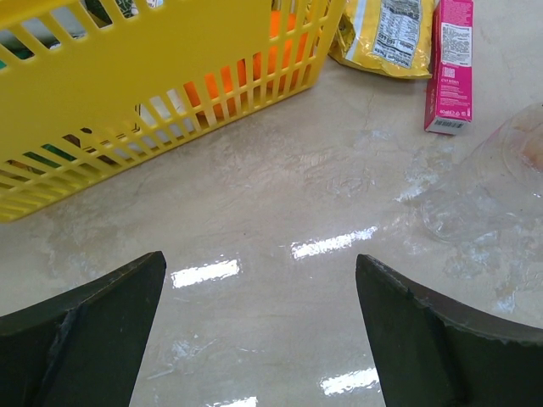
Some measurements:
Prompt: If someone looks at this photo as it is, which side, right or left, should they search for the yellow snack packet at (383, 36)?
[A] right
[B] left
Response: A

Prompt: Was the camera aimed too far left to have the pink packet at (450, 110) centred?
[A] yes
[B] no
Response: A

